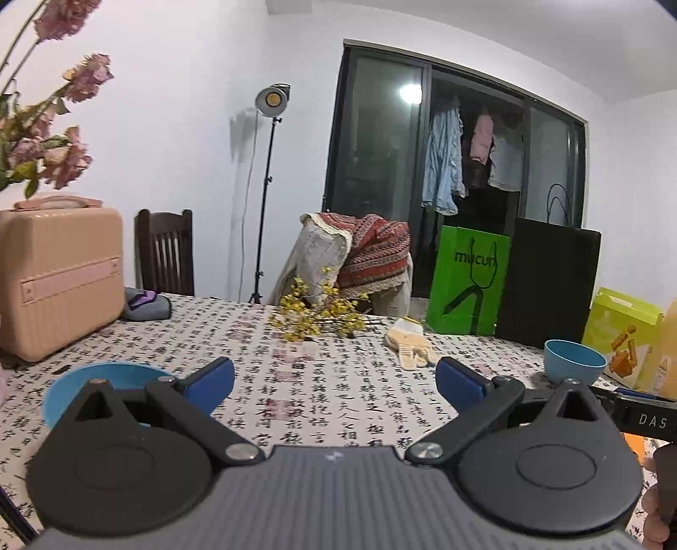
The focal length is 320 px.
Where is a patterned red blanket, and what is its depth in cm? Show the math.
Position in the image: (375, 266)
Edge pixels: (363, 217), (380, 289)
Size in pixels = √((380 − 363)² + (289 − 217)²) = 74 px
True size ≈ 31.3 cm
Depth = focal length × true size / size in pixels = 320 × 31.3 / 74 = 135.4 cm
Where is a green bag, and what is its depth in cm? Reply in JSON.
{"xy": [471, 264], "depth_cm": 74.9}
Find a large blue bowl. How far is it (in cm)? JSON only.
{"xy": [123, 375], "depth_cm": 26.7}
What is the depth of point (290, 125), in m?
1.95
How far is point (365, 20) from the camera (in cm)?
183.7
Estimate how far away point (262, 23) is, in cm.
168.9
